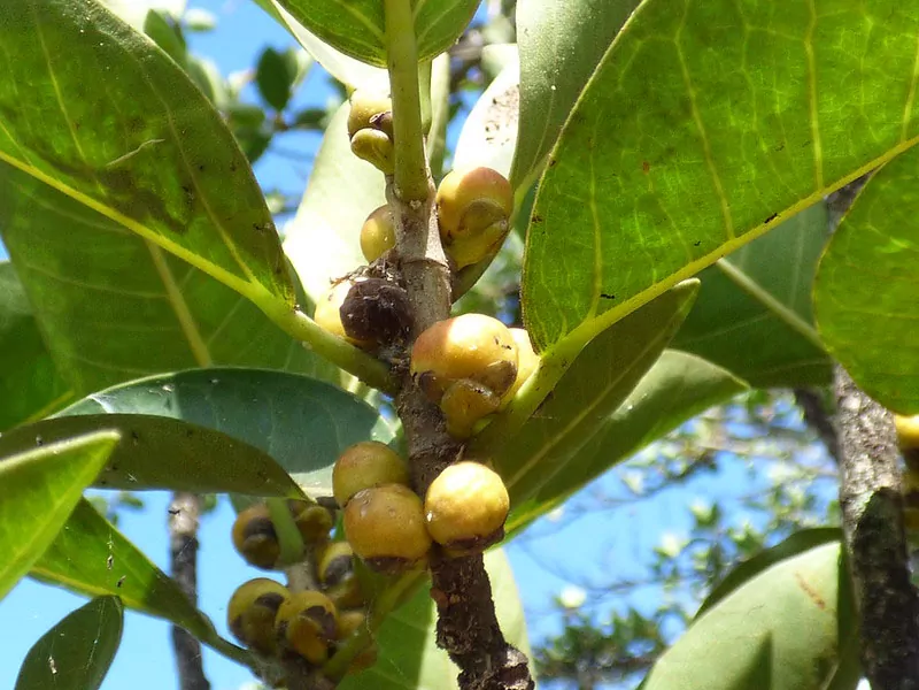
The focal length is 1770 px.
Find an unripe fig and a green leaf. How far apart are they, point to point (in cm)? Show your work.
Unripe fig: at (464, 355), depth ≈ 23.0 cm
Green leaf: at (252, 420), depth ≈ 25.9 cm
Difference across the image ≈ 3.3 cm
Depth difference = 25.9 − 23.0 = 2.9 cm
Straight-line distance = √(difference across the image² + depth difference²) = √(3.3² + 2.9²) = 4.4 cm
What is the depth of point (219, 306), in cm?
29.8
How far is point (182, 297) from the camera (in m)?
0.30
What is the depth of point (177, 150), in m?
0.24
